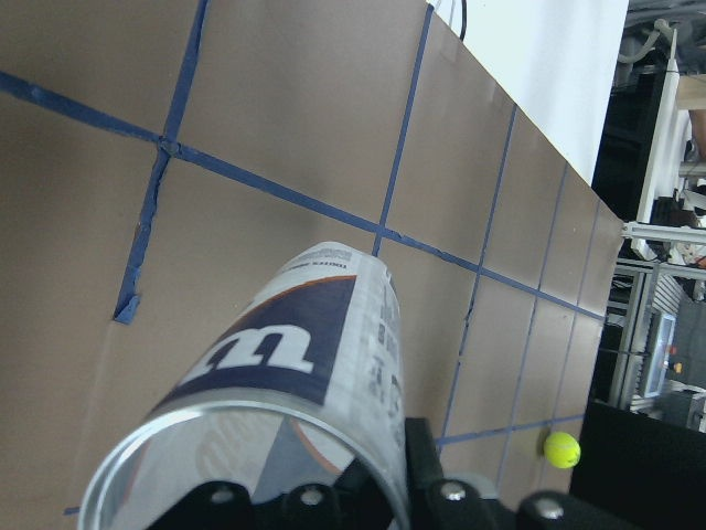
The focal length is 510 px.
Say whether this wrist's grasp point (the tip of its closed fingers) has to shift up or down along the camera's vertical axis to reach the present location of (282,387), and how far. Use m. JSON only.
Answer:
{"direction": "up", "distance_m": 0.028}

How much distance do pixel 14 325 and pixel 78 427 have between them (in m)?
0.08

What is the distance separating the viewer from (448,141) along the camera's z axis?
0.59 meters

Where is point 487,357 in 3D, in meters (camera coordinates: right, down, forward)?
(0.194, 0.140, 0.765)

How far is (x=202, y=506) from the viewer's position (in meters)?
0.11

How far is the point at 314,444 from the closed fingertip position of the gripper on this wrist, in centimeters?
4.8

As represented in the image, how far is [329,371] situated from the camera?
0.14 m

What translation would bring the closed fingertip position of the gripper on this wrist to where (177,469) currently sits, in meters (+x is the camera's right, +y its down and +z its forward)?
(-0.071, 0.009, 0.007)

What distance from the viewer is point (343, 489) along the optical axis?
114mm

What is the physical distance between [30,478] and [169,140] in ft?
0.73

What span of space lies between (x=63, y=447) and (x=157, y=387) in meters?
0.07

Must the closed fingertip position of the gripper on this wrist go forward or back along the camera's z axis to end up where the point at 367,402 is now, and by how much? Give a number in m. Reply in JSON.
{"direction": "back", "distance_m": 0.027}

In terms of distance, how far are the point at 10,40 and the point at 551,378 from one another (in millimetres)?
994

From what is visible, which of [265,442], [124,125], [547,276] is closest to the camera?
[265,442]

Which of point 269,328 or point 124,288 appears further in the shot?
point 124,288

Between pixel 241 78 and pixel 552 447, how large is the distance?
0.96 meters

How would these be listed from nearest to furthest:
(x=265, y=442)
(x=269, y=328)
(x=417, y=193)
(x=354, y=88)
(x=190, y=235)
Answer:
(x=269, y=328) → (x=265, y=442) → (x=190, y=235) → (x=354, y=88) → (x=417, y=193)

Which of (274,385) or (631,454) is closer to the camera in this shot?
(274,385)

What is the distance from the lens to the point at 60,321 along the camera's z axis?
30.2 cm

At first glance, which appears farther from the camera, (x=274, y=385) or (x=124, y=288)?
(x=124, y=288)

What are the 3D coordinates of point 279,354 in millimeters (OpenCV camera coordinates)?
(-21, 25, 140)

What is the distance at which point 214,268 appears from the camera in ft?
1.24

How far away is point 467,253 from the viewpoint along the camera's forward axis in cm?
66.7

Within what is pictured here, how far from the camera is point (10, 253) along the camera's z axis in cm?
27.7

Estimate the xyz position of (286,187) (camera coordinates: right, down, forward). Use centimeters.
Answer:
(-5.8, -6.3, 41.6)

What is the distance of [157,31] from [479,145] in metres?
0.43

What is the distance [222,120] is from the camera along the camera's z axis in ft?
1.19
